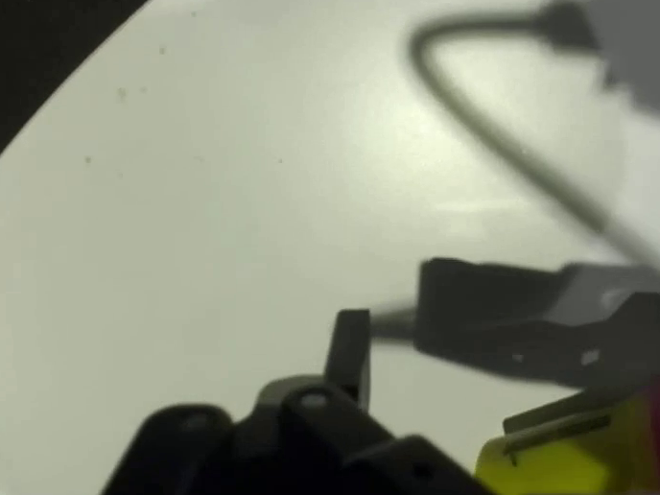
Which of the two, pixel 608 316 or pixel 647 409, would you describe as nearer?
pixel 647 409

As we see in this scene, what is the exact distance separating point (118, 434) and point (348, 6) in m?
0.164

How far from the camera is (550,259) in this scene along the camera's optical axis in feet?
0.617

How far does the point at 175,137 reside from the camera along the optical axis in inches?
8.56

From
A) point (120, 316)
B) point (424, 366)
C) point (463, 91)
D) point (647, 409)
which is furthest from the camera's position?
point (120, 316)

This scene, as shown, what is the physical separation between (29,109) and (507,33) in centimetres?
14.9

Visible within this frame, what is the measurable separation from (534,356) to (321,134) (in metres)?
0.088

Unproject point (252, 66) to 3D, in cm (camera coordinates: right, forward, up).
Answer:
(-2.1, 20.3, 5.1)

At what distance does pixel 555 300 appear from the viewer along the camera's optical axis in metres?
0.190

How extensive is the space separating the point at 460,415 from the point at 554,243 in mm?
60

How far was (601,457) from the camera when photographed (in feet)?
0.514

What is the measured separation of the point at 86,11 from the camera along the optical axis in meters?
0.216

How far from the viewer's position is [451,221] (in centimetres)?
19.5

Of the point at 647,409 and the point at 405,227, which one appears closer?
the point at 647,409

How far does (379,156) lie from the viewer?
0.198 m

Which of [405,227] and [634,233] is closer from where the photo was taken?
[634,233]

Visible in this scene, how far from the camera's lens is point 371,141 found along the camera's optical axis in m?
0.197

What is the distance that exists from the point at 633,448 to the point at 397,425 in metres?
0.078

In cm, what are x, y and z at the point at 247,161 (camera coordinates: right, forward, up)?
(-2.4, 21.2, 2.5)

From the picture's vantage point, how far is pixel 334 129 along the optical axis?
20.0 centimetres

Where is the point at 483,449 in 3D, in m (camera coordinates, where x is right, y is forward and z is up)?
(0.039, 0.175, -0.051)

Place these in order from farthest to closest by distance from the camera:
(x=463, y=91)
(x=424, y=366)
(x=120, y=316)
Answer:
(x=120, y=316) → (x=424, y=366) → (x=463, y=91)
